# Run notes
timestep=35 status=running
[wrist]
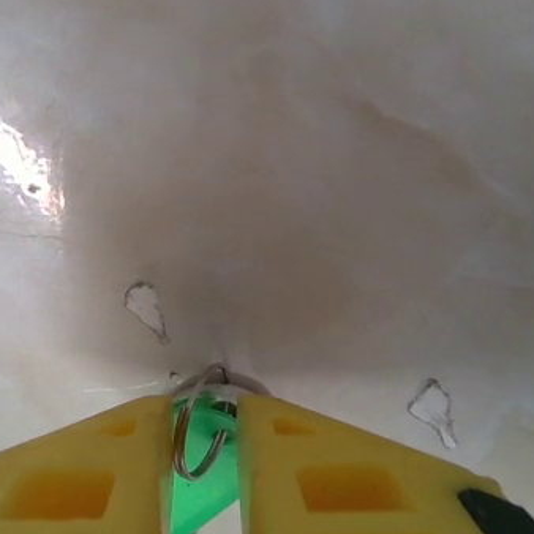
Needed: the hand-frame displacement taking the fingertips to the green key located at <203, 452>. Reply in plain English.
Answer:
I can touch the green key located at <203, 452> with my fingertips by moving 0.0in to the left, 0.6in down and 0.3in forward.
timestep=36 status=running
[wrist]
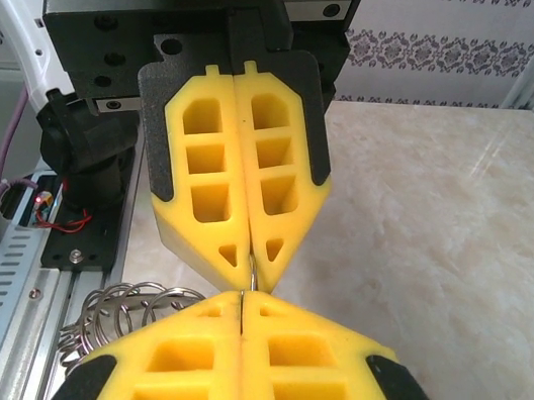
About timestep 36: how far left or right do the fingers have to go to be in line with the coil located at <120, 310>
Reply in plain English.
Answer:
The arm's lateral step to align the jaws with the coil located at <120, 310> is 4.3in to the left.
